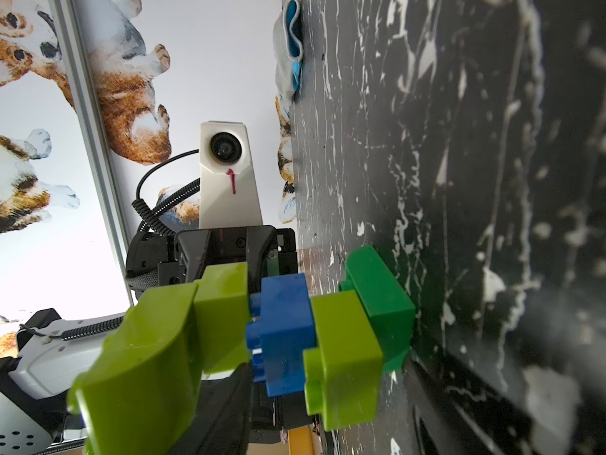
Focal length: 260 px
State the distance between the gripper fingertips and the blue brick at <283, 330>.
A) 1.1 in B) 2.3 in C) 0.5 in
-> A) 1.1 in
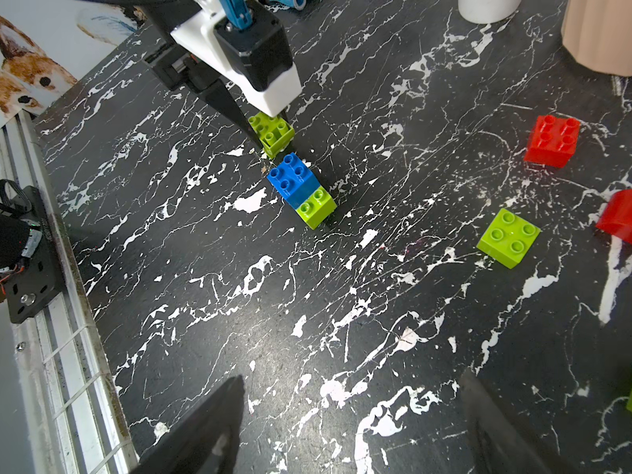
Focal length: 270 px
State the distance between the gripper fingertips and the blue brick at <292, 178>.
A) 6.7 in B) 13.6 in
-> A) 6.7 in
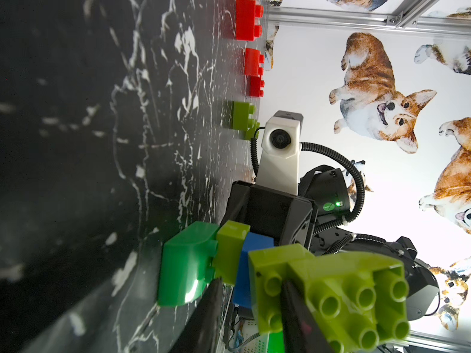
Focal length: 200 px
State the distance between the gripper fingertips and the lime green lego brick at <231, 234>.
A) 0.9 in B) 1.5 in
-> B) 1.5 in
